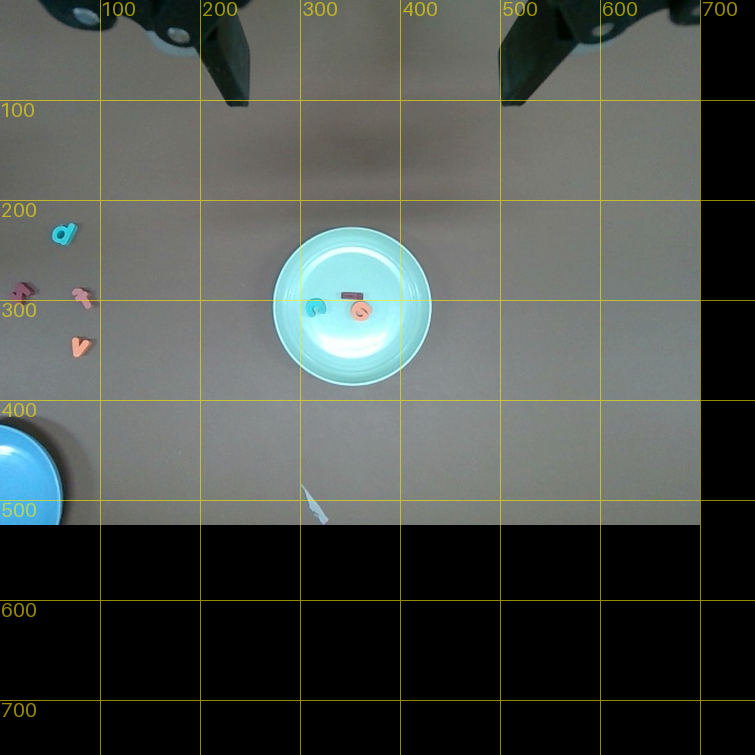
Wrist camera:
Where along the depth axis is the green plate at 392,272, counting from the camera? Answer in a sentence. Along the camera's viewing axis, the green plate at 392,272 is 21.7 inches out.
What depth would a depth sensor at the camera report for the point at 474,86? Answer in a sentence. Measured from the camera, the point at 474,86 is 23.4 inches away.
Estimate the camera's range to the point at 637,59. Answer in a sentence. The depth of the point at 637,59 is 23.5 inches.
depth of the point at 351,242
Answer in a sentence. The z-distance from the camera to the point at 351,242 is 21.7 inches.
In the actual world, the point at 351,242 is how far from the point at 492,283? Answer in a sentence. In the real scene, the point at 351,242 and the point at 492,283 are separated by 7.6 inches, point to point.
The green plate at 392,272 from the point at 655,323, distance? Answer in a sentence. The vector from the green plate at 392,272 to the point at 655,323 has a length of 13.7 inches.
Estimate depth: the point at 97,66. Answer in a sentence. From the viewpoint of this photo, the point at 97,66 is 23.8 inches away.
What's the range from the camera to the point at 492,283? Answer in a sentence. The camera is separated from the point at 492,283 by 21.8 inches.
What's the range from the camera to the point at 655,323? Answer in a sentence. The point at 655,323 is at a depth of 21.5 inches.
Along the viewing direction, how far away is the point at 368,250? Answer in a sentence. From the viewpoint of this photo, the point at 368,250 is 21.8 inches away.
